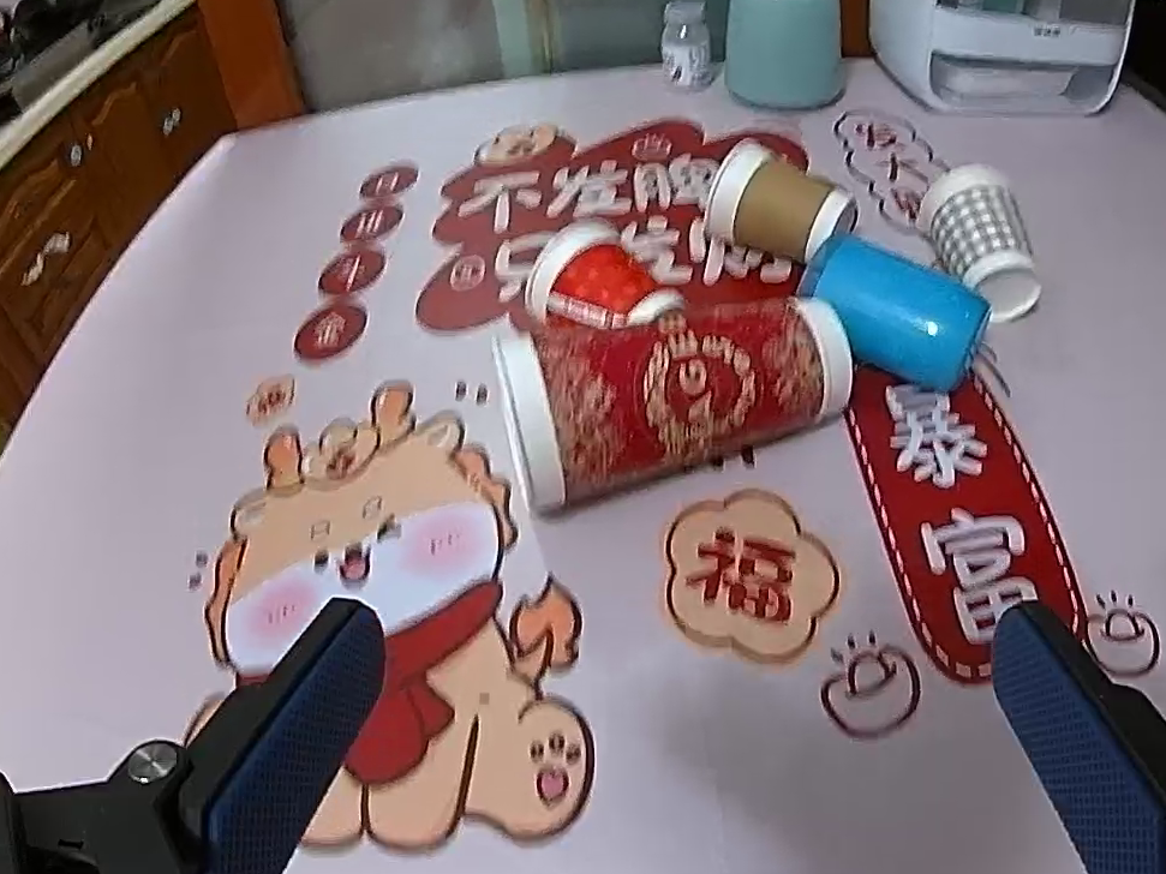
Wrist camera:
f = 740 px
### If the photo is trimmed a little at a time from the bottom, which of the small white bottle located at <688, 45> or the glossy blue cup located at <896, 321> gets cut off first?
The glossy blue cup.

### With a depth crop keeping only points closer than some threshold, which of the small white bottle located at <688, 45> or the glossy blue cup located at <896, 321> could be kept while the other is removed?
The glossy blue cup.

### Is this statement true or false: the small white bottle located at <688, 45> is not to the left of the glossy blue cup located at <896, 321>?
False.

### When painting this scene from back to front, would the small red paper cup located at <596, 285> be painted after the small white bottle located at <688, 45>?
Yes.

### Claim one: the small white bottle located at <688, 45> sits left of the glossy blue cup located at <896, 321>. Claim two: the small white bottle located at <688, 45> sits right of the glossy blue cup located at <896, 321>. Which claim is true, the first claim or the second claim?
The first claim.

